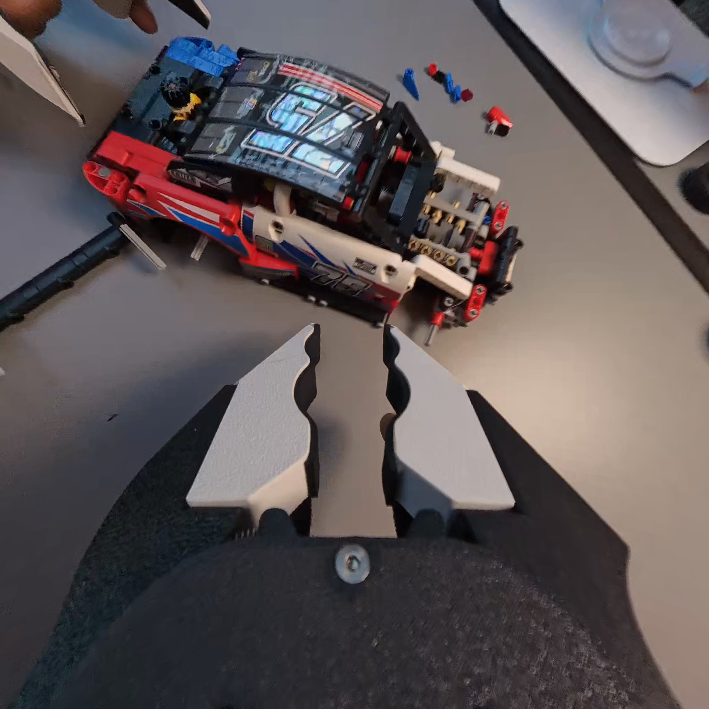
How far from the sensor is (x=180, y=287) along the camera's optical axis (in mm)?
191

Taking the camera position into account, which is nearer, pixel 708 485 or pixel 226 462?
pixel 226 462

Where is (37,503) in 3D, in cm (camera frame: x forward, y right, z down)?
(16.0, -17.0, 8.0)

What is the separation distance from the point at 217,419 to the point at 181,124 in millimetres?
167

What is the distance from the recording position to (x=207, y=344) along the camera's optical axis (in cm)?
18.6

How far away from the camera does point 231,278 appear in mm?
196

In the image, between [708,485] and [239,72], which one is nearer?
[239,72]

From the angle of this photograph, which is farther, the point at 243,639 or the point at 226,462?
the point at 226,462

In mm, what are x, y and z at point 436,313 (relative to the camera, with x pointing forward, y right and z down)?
(189, 52, -26)

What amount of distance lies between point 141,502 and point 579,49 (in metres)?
0.441

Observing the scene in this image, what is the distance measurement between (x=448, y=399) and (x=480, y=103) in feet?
0.927

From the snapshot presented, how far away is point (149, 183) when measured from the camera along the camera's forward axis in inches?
5.93

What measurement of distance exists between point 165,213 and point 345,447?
165 millimetres

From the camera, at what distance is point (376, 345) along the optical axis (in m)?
0.197

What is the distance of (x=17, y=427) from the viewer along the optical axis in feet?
0.544

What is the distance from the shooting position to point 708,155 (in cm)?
26.2

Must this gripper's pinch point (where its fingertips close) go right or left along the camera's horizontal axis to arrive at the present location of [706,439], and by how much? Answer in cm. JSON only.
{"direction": "right", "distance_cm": 24.3}

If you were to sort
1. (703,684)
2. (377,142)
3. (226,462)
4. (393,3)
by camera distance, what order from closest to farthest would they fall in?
1. (226,462)
2. (377,142)
3. (703,684)
4. (393,3)

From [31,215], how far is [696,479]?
46.7 cm

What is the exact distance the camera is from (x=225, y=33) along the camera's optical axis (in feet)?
0.766

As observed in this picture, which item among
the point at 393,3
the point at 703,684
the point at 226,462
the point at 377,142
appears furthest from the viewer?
the point at 393,3

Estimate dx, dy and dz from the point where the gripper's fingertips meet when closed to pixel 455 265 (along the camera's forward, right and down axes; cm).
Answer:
(2.3, 6.0, -3.8)

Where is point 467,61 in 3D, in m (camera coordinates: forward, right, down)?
(0.254, 0.097, -0.251)

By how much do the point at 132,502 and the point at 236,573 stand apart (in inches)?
1.20

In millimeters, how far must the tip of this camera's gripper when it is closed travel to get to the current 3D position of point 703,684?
289

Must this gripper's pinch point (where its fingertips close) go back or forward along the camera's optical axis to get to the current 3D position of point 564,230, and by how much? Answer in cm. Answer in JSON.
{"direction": "forward", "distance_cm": 7.7}

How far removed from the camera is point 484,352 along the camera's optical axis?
0.203 meters
